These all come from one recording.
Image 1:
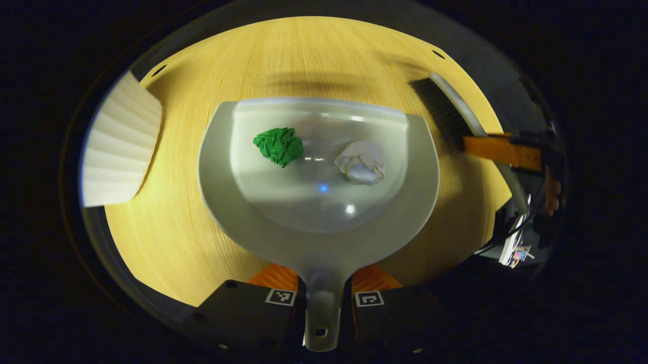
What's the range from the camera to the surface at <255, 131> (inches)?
About 6.2 inches from the camera.
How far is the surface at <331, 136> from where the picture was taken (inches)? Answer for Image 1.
Its depth is about 6.5 inches.
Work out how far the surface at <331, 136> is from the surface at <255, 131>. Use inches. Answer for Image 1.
My estimate is 3.3 inches.
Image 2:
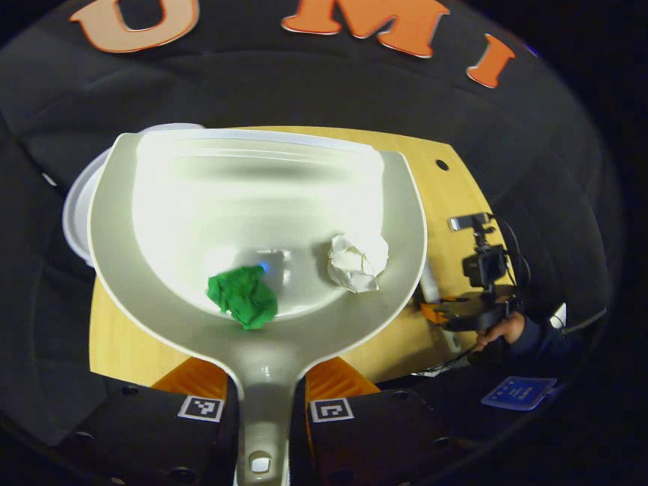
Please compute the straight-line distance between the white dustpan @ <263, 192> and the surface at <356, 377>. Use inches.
Best guess: 5.5 inches.
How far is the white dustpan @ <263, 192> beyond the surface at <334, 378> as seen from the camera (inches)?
That's about 2.6 inches.
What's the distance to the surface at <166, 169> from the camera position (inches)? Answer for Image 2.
It's 5.2 inches away.
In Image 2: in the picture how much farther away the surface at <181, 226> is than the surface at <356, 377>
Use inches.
Around 1.7 inches deeper.
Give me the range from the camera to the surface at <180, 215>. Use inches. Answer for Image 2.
It's 5.4 inches away.
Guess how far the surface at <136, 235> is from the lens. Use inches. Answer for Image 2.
About 4.7 inches from the camera.
